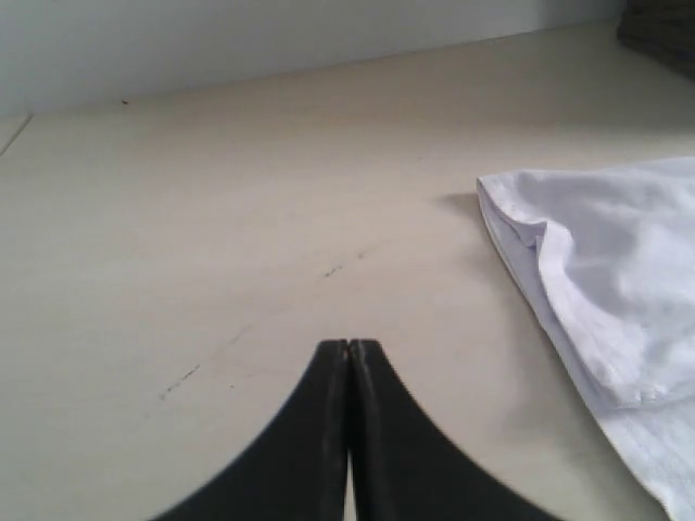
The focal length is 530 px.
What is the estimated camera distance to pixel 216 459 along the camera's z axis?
0.275 metres

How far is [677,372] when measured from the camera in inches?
11.06

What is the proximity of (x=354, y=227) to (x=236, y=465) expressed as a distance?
0.346 meters

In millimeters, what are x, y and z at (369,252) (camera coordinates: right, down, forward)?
(18, 12, 388)

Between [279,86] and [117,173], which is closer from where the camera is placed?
[117,173]

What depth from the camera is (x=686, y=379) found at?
27.8cm

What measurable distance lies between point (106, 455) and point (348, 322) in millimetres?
150

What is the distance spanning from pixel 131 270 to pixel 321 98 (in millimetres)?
305

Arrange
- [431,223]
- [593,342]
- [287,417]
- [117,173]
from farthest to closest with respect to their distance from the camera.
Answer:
[117,173], [431,223], [593,342], [287,417]

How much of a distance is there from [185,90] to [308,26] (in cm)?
17.2

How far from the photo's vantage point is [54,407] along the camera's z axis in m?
0.313

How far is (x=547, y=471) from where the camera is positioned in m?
0.250

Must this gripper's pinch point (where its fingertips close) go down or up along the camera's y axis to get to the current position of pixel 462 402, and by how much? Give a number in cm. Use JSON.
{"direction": "down", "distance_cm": 5.6}

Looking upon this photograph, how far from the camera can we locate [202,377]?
317 mm

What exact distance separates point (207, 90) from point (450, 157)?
1.110 ft

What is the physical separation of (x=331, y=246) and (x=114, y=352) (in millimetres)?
161

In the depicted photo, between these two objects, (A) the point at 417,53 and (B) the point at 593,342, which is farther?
(A) the point at 417,53

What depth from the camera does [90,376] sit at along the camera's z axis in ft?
1.077

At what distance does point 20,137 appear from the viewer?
0.615 metres

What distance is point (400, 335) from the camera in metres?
0.324

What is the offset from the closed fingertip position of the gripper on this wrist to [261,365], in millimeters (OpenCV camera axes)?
(-52, 45, 199)

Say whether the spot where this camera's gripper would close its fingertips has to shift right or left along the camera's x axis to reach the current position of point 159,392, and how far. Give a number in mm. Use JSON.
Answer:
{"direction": "left", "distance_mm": 110}

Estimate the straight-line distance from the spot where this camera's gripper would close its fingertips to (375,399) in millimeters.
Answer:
31

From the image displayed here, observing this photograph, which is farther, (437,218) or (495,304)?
(437,218)

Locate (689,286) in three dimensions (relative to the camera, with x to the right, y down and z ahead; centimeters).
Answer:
(20.7, 3.0, 32.5)

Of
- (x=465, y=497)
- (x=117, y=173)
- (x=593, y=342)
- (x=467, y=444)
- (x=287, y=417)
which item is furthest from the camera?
(x=117, y=173)

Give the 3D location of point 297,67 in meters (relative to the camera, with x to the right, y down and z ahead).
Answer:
(-0.061, -0.211, 0.670)
